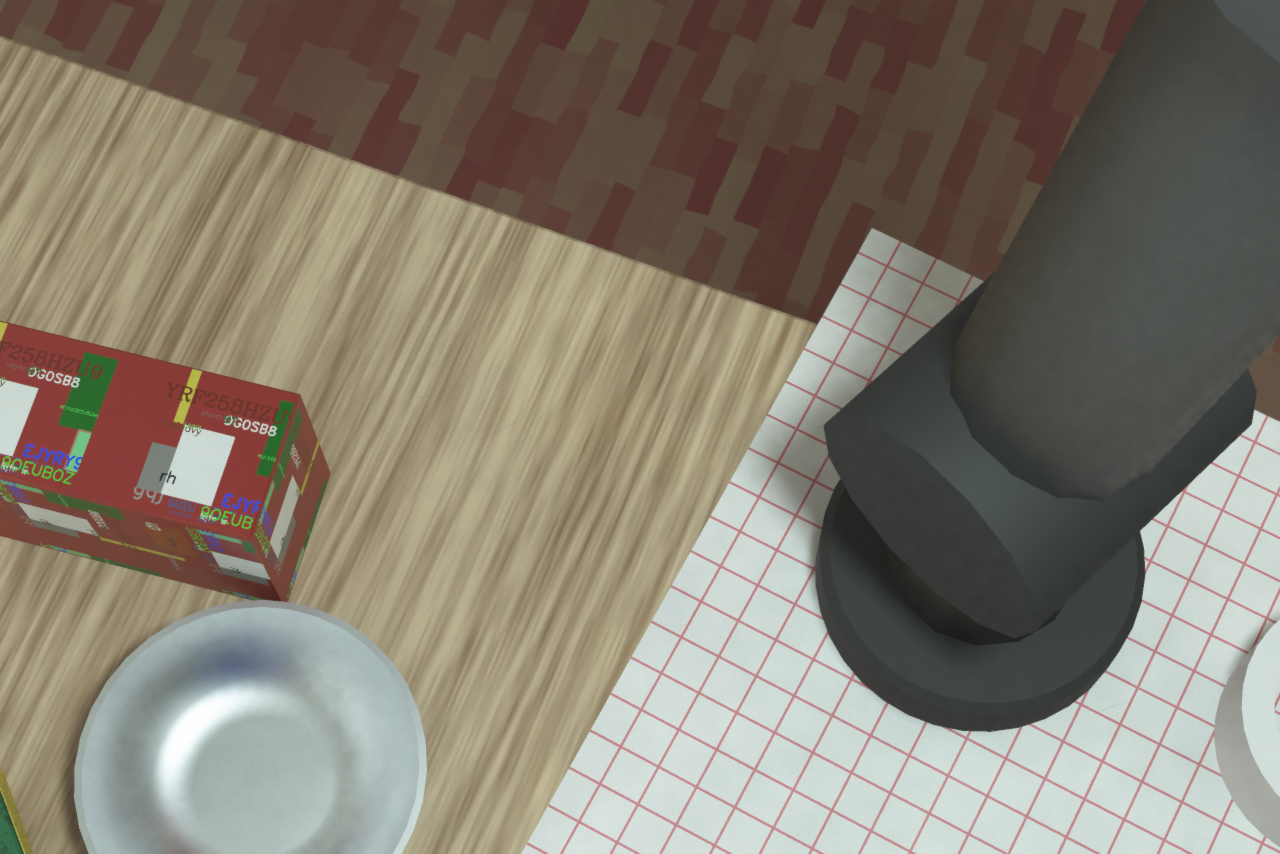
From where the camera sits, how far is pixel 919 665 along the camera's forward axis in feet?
3.015

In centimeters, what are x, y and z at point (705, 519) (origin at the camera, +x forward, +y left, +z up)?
(98.0, -2.8, -3.9)

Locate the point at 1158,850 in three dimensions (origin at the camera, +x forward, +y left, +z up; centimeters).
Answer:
(92.7, -20.8, -17.0)

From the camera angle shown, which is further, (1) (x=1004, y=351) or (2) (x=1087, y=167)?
(1) (x=1004, y=351)

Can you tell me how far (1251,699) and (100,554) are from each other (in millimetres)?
470

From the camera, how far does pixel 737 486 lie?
3.229 ft

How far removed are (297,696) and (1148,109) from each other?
523 millimetres

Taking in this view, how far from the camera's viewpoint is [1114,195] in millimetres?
567

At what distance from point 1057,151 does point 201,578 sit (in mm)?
1168

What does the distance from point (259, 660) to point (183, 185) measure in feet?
0.755

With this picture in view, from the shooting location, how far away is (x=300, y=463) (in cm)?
93.1

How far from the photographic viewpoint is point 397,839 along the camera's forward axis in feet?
2.958

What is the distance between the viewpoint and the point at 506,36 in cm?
199.6

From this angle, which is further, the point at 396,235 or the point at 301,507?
the point at 396,235

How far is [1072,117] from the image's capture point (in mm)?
1963

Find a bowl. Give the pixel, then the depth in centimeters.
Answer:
[252,741], 94.3 centimeters

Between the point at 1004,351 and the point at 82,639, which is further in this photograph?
the point at 82,639

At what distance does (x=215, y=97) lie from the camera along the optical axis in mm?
1977
